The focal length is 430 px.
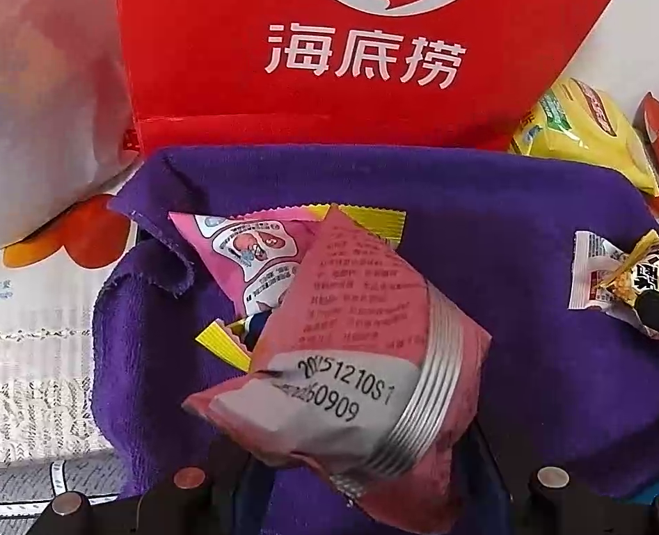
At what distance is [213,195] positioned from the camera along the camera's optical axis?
21.7 centimetres

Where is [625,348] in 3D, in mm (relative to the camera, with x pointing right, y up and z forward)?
(181, -49, 215)

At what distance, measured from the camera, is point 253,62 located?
0.584ft

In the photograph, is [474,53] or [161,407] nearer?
[161,407]

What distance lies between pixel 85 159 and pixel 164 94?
61 millimetres

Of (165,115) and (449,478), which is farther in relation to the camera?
(165,115)

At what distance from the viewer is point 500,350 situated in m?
0.21

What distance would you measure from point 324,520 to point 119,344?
0.10 metres

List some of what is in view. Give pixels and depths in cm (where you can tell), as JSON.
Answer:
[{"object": "pink pack", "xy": [348, 366], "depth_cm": 8.3}, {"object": "purple towel", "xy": [513, 248], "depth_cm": 24.4}, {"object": "yellow wrapper", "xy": [376, 221]}]

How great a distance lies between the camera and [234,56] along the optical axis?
173mm

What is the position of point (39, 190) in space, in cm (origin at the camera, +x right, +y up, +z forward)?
(-15.1, 4.1, 18.1)

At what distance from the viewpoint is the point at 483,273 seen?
0.23m

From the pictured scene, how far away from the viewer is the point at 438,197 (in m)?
0.25

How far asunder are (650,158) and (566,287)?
0.980ft

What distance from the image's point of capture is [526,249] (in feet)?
0.80

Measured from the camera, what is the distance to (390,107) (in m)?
0.21

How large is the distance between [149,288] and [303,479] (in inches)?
3.86

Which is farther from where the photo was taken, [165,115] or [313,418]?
[165,115]
